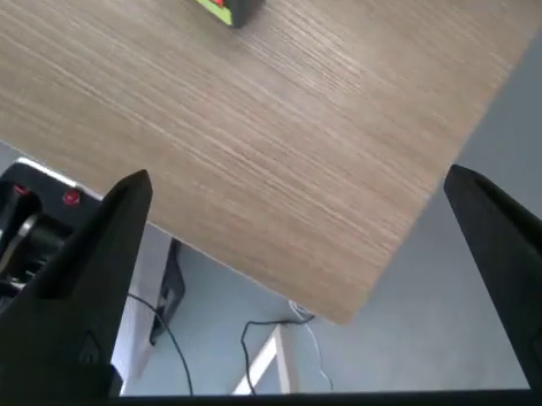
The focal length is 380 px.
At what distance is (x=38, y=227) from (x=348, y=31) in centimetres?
80.0

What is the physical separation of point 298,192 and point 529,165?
1.07 meters

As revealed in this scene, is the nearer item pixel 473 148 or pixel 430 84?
pixel 430 84

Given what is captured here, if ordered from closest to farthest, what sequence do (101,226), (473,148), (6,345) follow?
(6,345), (101,226), (473,148)

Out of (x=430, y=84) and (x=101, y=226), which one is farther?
(x=430, y=84)

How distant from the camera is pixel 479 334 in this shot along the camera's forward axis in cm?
118.5

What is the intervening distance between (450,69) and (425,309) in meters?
1.03

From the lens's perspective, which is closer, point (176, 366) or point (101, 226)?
point (101, 226)

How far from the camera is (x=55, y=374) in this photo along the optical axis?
0.06 meters

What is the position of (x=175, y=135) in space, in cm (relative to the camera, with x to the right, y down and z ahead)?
(-7.0, -5.0, 27.4)

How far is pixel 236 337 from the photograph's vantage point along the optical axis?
1135 millimetres

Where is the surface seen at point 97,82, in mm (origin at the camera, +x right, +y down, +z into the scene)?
(-124, -86, 264)

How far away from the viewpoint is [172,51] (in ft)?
0.87

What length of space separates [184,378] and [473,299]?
0.92 meters

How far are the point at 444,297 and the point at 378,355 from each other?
0.27 metres

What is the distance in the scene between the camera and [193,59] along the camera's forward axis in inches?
10.48

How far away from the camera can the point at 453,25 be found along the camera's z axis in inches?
10.81

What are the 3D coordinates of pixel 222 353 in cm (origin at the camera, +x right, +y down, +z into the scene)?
(-14.7, 45.9, 114.0)

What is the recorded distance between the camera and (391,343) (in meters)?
1.16

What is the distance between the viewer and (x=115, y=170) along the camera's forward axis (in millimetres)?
275

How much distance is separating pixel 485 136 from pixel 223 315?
91.2 centimetres

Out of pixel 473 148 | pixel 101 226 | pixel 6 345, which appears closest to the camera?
pixel 6 345

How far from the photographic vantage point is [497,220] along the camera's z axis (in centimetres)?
9.4
